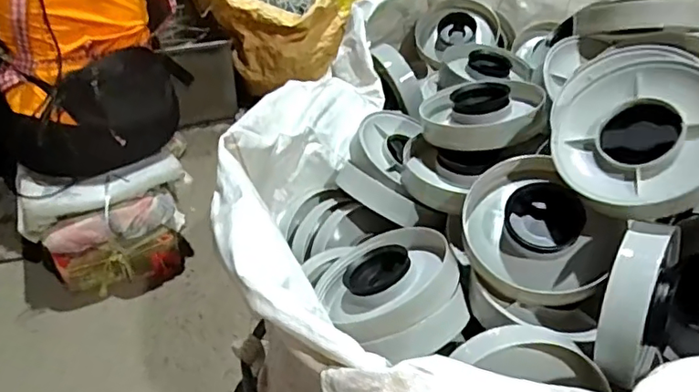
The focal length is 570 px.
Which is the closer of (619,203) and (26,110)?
(619,203)

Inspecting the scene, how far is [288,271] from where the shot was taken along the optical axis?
0.545 meters

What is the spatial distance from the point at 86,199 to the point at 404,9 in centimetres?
78.6

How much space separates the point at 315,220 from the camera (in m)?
0.764

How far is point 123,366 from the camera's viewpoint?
1137 mm

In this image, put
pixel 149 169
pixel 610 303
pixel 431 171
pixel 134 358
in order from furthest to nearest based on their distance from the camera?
pixel 149 169
pixel 134 358
pixel 431 171
pixel 610 303

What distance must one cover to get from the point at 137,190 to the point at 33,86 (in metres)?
0.294

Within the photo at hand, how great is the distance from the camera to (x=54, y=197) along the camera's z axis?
47.23 inches

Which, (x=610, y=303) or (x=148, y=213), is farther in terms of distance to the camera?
(x=148, y=213)

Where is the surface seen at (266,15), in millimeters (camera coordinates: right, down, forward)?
(-257, -556, 1751)

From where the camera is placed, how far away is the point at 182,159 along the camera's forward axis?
71.04 inches

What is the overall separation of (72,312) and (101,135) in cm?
40.3

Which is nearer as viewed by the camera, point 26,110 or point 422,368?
point 422,368

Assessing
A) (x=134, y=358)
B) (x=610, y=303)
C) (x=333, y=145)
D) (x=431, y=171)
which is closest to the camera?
(x=610, y=303)

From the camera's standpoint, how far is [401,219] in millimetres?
717

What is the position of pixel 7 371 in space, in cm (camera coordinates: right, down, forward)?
(-71.2, 36.6, 118.4)

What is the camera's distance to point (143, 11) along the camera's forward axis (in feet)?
4.331

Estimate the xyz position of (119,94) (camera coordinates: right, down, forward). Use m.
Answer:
(-0.505, -0.224, 1.250)

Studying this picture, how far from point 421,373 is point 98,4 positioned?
113.0 centimetres

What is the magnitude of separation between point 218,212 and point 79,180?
2.706ft

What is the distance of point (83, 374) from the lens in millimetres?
1136

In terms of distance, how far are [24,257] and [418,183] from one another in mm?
1129

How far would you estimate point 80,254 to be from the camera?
1.220 meters
